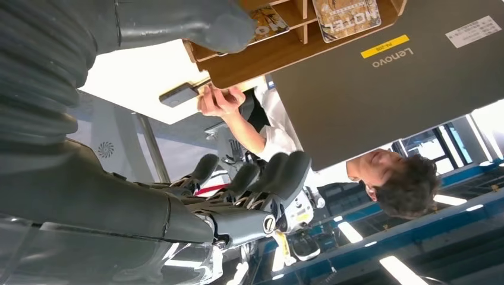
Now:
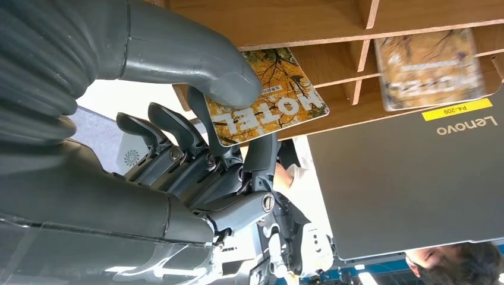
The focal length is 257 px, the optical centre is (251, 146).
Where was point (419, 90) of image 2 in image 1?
[343, 26]
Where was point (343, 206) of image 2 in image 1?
[312, 133]
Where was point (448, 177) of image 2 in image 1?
[384, 97]
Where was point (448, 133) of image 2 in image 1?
[380, 65]
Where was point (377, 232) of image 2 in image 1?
[339, 146]
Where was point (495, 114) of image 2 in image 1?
[411, 46]
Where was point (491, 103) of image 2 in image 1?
[408, 37]
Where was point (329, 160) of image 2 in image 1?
[296, 102]
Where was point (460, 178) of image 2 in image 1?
[392, 96]
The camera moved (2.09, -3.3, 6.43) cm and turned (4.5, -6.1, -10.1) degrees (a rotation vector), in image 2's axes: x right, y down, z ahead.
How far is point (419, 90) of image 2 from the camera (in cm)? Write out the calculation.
In image 1: (343, 26)
Lens distortion: small
Corrected for the turn = (343, 26) rotated by (-4.5, 6.1, 10.1) degrees = (390, 65)
Parallax in x = 390 - 419 = -29 px
Pixels from centre = 390 - 251 = 139 px
Depth = (focal length × move right - pixels from centre × move ahead) / parallax = (257 × 2.09 - 139 × 6.43) / (-29) = (537.13 - 893.77) / (-29) = -356.64 / (-29) = 12.3 cm
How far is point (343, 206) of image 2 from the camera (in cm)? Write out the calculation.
In image 1: (312, 133)
Lens distortion: small
Corrected for the turn = (312, 133) rotated by (-4.5, 6.1, 10.1) degrees = (341, 167)
Parallax in y = 167 - 206 = -39 px
Pixels from centre = 167 - 146 = 21 px
Depth = (focal length × move down - pixels from centre × move ahead) / parallax = (257 × (-3.3) - 21 × 6.43) / (-39) = (-848.1 - 135.03) / (-39) = -983.13 / (-39) = 25.2 cm
